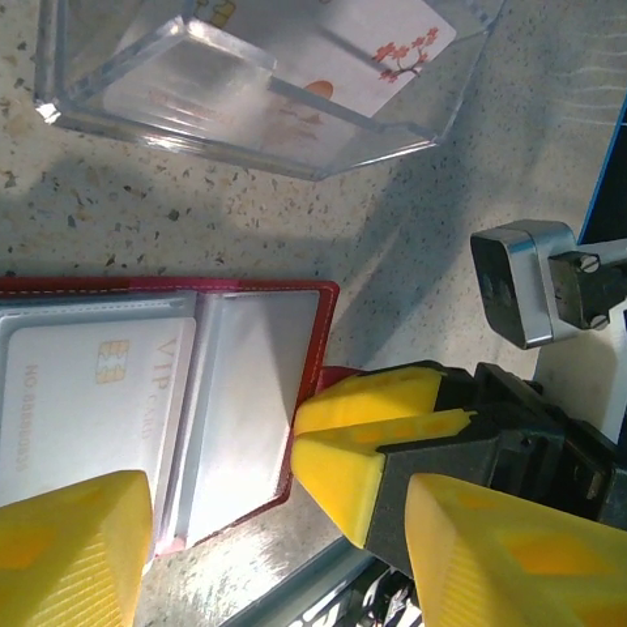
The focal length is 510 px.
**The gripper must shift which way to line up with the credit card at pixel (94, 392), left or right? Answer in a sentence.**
Pretty sure it's left.

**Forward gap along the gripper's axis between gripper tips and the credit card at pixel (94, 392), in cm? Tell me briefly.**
Roughly 3.7 cm.

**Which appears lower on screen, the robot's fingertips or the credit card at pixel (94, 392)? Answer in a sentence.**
The robot's fingertips are lower in the 2D image.

